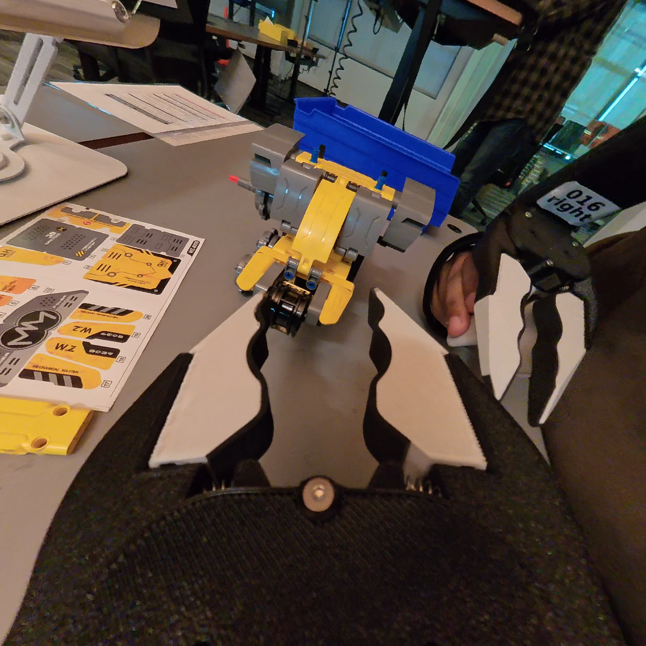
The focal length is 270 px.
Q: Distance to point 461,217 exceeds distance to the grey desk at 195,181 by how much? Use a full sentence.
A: With the grey desk at 195,181 set to zero depth, point 461,217 sits at 113.9 inches.
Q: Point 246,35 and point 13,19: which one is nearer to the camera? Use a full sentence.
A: Looking at point 246,35 and point 13,19, what sits nearer the lens is point 13,19.
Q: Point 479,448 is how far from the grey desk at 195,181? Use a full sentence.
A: Between the grey desk at 195,181 and point 479,448, the distance is 16.6 inches.
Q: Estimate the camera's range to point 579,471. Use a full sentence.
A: Point 579,471 sits 8.3 inches from the camera.
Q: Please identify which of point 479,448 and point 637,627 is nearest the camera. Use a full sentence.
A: Looking at point 479,448 and point 637,627, what sits nearer the lens is point 479,448.
